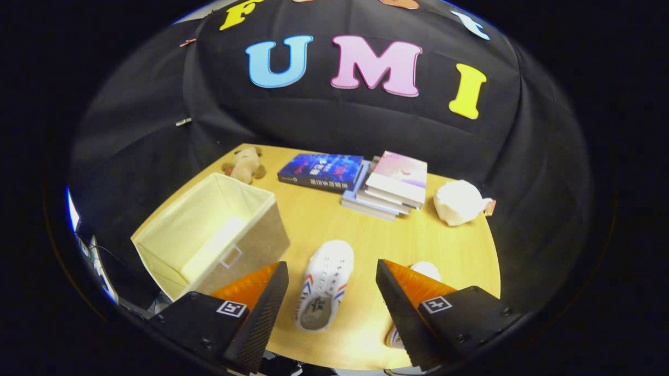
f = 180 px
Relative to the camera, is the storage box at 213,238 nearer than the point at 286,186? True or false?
True.
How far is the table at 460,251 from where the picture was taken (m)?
0.361 meters.
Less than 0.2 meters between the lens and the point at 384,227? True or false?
False.
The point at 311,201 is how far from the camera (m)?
0.526 meters.
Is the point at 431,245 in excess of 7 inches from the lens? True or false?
True.
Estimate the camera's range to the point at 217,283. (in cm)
18.8 centimeters.
